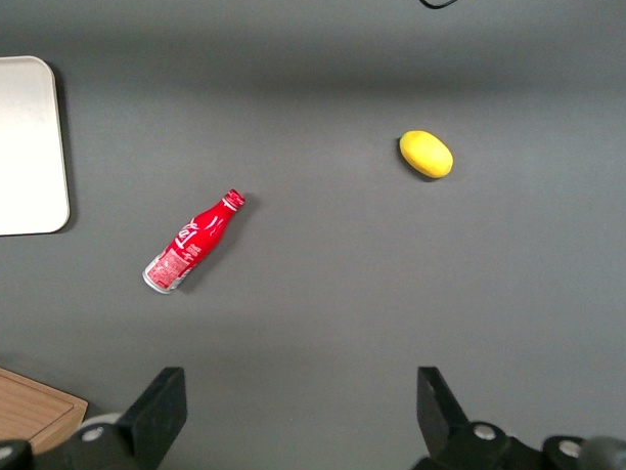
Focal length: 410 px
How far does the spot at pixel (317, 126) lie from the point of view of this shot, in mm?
574 mm
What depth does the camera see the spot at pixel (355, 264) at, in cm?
59.6 cm
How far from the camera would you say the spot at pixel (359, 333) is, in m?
0.610 m
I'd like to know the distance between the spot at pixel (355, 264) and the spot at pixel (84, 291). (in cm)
39.7 cm
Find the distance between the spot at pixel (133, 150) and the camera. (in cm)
58.0 cm
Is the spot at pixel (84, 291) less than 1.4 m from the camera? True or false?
true
